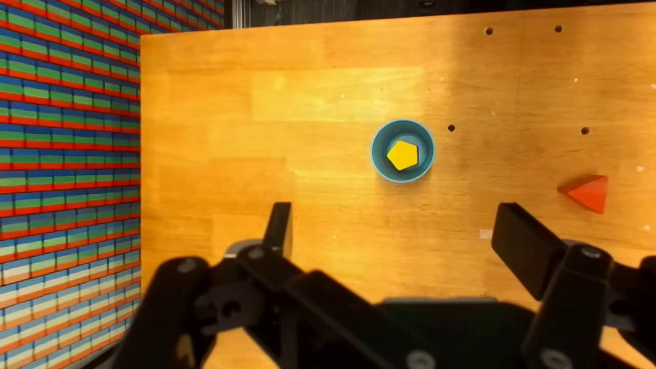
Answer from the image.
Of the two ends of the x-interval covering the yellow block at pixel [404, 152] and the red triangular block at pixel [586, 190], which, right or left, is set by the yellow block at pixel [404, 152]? left
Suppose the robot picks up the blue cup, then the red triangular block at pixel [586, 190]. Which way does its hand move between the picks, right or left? right
